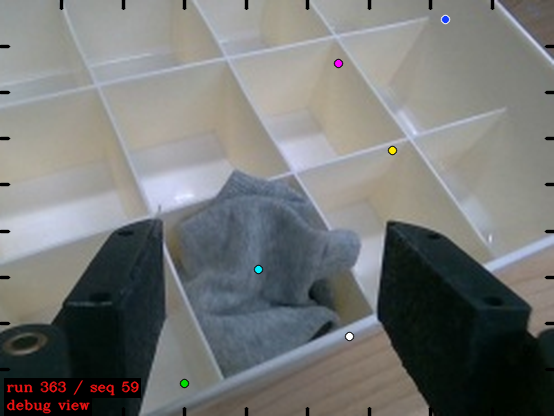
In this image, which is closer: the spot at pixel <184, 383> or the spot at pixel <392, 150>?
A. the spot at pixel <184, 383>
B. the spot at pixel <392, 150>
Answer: A
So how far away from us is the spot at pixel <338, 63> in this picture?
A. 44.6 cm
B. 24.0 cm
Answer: B
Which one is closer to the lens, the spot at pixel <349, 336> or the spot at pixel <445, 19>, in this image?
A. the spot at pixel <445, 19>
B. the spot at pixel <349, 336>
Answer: B
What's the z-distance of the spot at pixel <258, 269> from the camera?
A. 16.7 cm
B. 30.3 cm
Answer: A
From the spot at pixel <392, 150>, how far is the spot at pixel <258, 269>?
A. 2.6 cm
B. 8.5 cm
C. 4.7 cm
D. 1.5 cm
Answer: B
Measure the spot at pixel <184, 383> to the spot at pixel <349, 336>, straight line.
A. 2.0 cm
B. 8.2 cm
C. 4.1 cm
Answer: B
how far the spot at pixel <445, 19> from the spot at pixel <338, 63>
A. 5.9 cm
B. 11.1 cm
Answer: A
